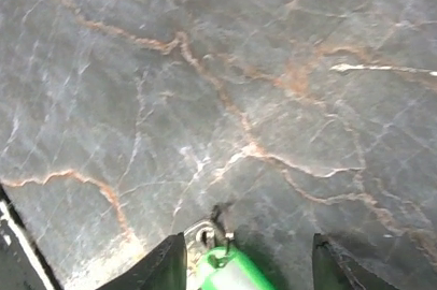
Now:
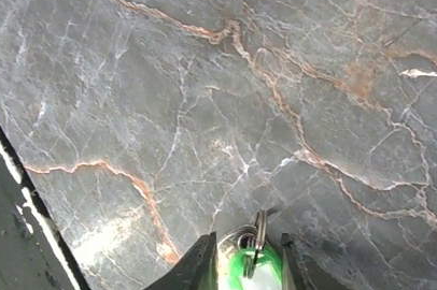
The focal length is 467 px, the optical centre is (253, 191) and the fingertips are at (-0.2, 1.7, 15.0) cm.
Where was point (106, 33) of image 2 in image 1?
[68, 51]
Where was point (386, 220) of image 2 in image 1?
[329, 205]
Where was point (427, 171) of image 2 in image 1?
[361, 156]
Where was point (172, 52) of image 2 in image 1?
[129, 64]
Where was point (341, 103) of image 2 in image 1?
[281, 100]
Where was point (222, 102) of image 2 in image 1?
[175, 107]
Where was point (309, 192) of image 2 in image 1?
[258, 185]
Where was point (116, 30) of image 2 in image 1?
[78, 48]
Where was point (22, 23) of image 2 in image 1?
out of view
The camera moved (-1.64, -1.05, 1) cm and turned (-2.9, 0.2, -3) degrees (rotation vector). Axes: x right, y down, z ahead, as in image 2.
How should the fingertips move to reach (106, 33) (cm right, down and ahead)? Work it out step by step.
Same point in image 1: (68, 51)
Lens distortion: small
Without the rotation = (68, 51) rotated by (2.9, -0.2, 3) degrees = (71, 15)
Shift in x = 71 − 106 = -35 px
Pixels from centre = 71 − 253 = -182 px
Depth = (focal length × move right − pixels from centre × move ahead) / shift = (467 × (-1.64) − (-182) × 1) / (-35) = (-765.88 − (-182)) / (-35) = -583.88 / (-35) = 16.7 cm
Right of the camera = (x − centre x) × depth / focal length = (106 − 253) × 16.7 / 467 = -5.3 cm
Down from the camera = (y − centre y) × depth / focal length = (33 − 191) × 16.7 / 467 = -5.7 cm
Offset = (right, down, depth) − fingertips = (-5.3, -5.7, 16.7) − (-0.2, 1.7, 15.0) = (-5.1, -7.4, 1.7) cm
If I closed now, would that point be between the fingertips? no
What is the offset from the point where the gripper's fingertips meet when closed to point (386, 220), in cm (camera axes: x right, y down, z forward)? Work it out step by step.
Same point in image 1: (329, 205)
Lens distortion: small
Without the rotation = (329, 205) rotated by (2.9, -0.2, 3) degrees = (327, 185)
Shift in x = 327 − 386 = -59 px
Pixels from centre = 327 − 253 = 74 px
Depth = (focal length × move right − pixels from centre × move ahead) / shift = (467 × (-1.64) − 74 × 1) / (-59) = (-765.88 − 74) / (-59) = -839.88 / (-59) = 14.2 cm
Right of the camera = (x − centre x) × depth / focal length = (386 − 253) × 14.2 / 467 = 4.0 cm
Down from the camera = (y − centre y) × depth / focal length = (220 − 191) × 14.2 / 467 = 0.9 cm
Offset = (right, down, depth) − fingertips = (4.0, 0.9, 14.2) − (-0.2, 1.7, 15.0) = (4.2, -0.8, -0.8) cm
If I closed now, would that point be between the fingertips? maybe
